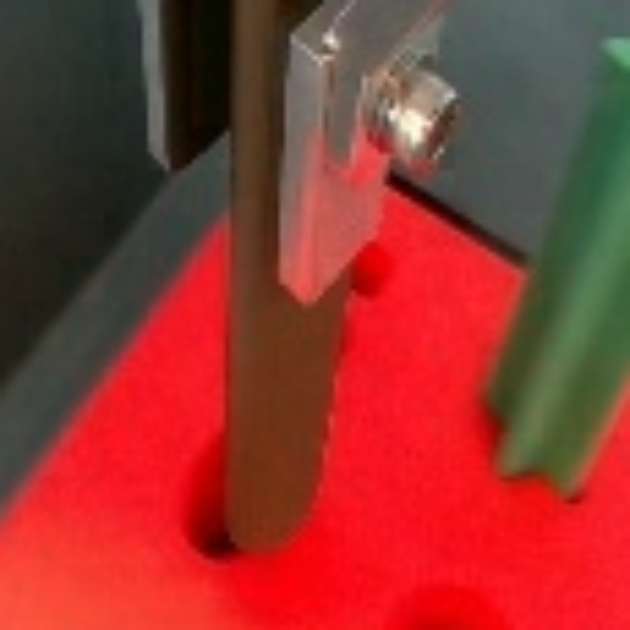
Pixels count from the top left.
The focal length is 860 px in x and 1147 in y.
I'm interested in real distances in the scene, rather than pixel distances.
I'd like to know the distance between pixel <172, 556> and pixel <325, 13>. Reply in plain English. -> The direct distance between pixel <172, 556> and pixel <325, 13> works out to 14.8 cm.
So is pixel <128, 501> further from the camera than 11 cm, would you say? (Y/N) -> Y
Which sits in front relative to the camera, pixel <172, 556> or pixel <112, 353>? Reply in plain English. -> Comparing pixel <172, 556> and pixel <112, 353>, the smaller distance from the camera belongs to pixel <172, 556>.
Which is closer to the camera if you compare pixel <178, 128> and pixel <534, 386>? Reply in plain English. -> Between pixel <178, 128> and pixel <534, 386>, the one closer to the camera is pixel <178, 128>.
